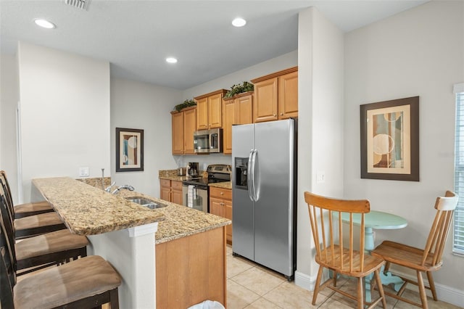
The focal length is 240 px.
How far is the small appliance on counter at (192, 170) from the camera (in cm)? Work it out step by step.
Endpoints: (192, 162), (192, 177)
Actual size ≈ 32.6 cm
Size in the image = 177 − 162 = 15 px
Depth = focal length × actual size ÷ size in the image = 240 × 32.6 ÷ 15 = 521.6 cm
